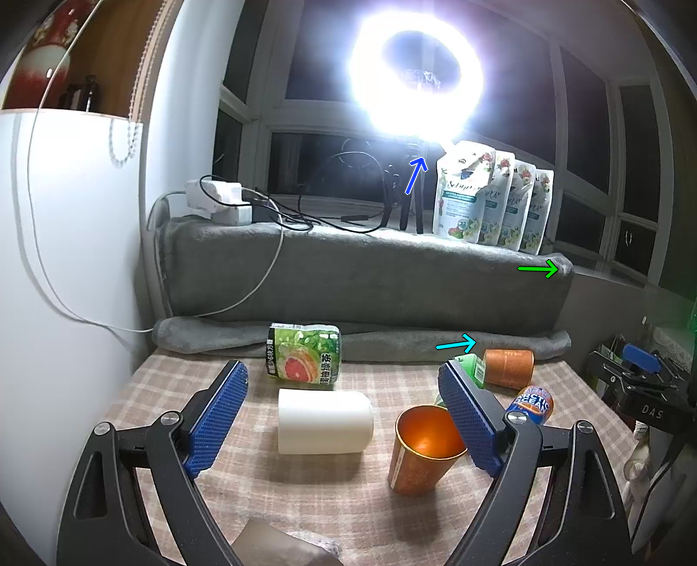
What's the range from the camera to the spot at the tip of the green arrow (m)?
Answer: 0.441
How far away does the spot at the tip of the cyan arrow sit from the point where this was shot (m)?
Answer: 0.438
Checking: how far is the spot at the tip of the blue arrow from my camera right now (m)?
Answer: 0.471
